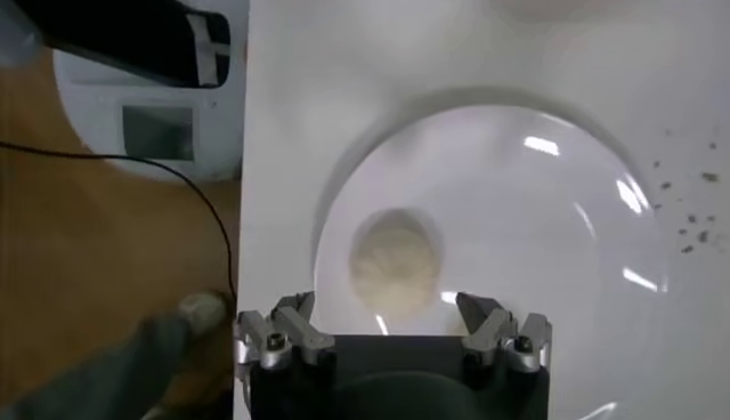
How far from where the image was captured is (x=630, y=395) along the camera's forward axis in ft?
1.157

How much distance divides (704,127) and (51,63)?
1.491 metres

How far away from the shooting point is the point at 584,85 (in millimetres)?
350

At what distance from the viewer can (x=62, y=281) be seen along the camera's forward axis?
1171mm

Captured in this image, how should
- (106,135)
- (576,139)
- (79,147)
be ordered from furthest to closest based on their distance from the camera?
(79,147) → (106,135) → (576,139)

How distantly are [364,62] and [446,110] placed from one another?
89 millimetres

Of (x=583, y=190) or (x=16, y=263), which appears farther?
(x=16, y=263)

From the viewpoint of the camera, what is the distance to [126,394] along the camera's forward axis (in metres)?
0.819

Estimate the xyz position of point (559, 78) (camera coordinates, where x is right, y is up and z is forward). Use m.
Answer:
(0.178, 0.127, 0.351)

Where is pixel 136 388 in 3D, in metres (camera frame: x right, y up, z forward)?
(-0.526, -0.393, 0.847)

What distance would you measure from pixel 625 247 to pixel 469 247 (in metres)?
0.141

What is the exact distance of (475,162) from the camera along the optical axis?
0.342 meters

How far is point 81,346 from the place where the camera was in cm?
118.9

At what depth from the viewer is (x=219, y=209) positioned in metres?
1.113

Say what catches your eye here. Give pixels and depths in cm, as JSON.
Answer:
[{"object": "plate", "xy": [548, 229], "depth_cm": 35.2}]

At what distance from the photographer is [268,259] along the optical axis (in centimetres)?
36.2

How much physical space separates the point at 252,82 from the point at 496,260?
28.5 cm

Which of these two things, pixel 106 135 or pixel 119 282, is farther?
pixel 119 282
